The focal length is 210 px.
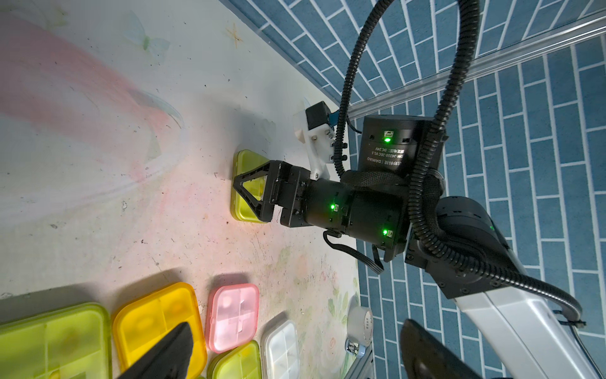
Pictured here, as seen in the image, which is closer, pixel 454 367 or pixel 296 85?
pixel 454 367

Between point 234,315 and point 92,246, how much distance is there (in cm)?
16.7

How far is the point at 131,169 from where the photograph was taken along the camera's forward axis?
0.688 feet

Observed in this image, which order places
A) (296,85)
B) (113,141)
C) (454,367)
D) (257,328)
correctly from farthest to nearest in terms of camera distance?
(296,85) → (257,328) → (113,141) → (454,367)

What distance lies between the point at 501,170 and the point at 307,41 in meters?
0.561

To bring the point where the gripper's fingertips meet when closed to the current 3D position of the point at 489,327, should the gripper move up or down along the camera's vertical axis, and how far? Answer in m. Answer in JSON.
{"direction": "down", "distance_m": 0.041}

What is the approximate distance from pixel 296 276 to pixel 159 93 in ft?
1.125

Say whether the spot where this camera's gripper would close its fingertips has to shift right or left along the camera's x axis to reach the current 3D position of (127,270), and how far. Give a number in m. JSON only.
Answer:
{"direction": "left", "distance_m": 0.160}

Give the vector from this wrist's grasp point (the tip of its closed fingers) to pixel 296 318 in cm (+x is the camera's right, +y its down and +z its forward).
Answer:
(0.1, 15.6, 31.2)

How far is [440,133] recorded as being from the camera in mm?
135

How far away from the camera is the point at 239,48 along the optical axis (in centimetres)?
33.7

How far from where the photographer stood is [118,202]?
0.199 m

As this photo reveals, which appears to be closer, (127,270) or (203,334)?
(127,270)

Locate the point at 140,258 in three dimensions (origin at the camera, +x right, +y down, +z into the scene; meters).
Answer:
(-0.154, 0.051, 0.210)

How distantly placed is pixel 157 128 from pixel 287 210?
165 mm

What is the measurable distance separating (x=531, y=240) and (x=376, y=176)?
61.9 cm

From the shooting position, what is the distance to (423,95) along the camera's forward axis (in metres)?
0.635

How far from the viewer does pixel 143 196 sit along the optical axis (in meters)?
0.216

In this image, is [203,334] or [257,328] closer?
[203,334]

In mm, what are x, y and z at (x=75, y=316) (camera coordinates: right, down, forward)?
(-168, 80, 161)

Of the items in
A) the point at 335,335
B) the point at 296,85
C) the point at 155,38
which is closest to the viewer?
the point at 155,38

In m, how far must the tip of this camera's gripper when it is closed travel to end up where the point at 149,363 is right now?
0.055

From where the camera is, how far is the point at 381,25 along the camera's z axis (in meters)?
0.422

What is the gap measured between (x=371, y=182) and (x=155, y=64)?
25.9 centimetres

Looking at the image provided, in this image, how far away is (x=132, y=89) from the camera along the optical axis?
0.705 feet

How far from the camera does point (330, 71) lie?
54.8cm

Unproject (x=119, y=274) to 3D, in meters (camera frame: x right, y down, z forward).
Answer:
(-0.163, 0.061, 0.196)
